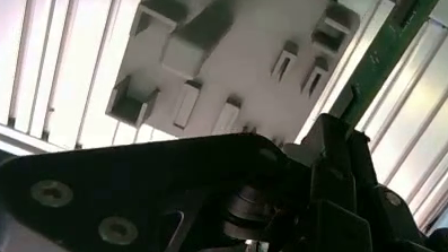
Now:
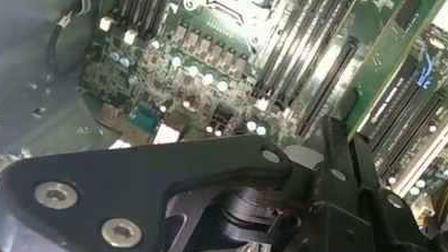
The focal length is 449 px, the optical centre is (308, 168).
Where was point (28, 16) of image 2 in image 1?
out of view
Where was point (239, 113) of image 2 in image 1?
out of view
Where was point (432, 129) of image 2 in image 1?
out of view
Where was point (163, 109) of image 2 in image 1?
out of view
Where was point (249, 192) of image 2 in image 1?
moved
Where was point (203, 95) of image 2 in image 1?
out of view
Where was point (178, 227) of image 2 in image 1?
on the gripper
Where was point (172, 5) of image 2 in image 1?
out of view
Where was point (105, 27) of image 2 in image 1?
out of view
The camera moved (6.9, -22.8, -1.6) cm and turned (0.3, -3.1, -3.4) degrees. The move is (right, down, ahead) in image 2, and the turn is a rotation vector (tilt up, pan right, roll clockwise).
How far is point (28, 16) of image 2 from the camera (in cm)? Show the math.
Same point in image 1: out of view, so can't triangulate
Depth ≈ 27.0 cm
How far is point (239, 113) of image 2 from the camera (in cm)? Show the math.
Same point in image 1: out of view, so can't triangulate
Depth ≈ 38.3 cm
